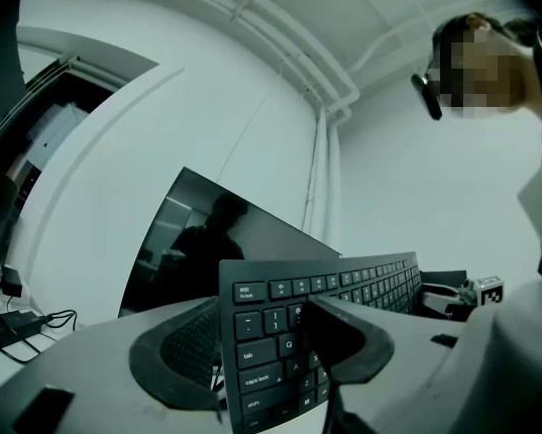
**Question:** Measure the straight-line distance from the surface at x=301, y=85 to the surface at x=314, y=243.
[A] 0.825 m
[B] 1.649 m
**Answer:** B

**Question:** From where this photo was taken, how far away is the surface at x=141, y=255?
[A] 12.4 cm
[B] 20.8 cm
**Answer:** B

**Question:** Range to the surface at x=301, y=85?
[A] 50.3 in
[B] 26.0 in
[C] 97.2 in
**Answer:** A

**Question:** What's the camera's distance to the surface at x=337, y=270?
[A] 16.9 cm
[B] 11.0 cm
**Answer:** B

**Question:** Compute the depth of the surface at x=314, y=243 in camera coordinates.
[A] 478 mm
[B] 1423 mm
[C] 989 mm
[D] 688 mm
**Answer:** A

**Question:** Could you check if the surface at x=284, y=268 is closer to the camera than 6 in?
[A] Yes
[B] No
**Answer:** A

